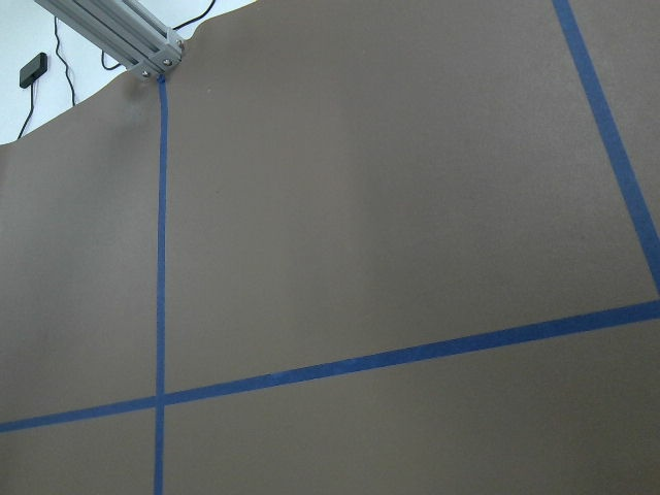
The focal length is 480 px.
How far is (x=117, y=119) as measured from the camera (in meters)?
0.580

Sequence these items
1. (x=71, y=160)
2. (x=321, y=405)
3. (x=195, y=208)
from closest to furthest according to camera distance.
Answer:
1. (x=321, y=405)
2. (x=195, y=208)
3. (x=71, y=160)

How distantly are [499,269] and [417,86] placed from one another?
169mm

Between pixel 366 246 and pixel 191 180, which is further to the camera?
pixel 191 180

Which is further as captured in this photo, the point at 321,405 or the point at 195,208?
the point at 195,208

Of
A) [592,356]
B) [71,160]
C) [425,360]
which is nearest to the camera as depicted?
[592,356]

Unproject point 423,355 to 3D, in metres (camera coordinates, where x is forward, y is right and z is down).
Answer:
(0.326, 0.064, 0.075)

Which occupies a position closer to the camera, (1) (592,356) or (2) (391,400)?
(1) (592,356)

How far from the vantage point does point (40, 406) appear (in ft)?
1.637

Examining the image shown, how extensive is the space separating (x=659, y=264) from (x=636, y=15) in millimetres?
174

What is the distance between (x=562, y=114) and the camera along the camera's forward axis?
1.072 ft

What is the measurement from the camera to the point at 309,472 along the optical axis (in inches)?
13.38

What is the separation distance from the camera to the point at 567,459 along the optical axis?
270mm

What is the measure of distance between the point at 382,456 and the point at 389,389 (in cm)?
4.4

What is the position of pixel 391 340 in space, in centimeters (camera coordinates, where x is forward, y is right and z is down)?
(33.9, 4.4, 6.8)

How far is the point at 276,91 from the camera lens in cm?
46.4

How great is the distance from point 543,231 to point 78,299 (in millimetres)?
468

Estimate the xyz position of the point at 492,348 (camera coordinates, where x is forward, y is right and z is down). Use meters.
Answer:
(0.306, 0.104, 0.066)

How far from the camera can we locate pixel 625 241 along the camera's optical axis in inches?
11.30

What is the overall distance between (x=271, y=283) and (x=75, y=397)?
0.823ft

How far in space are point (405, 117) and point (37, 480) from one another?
49.6cm

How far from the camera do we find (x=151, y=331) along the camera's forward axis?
0.454m

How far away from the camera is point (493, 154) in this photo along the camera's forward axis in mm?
342
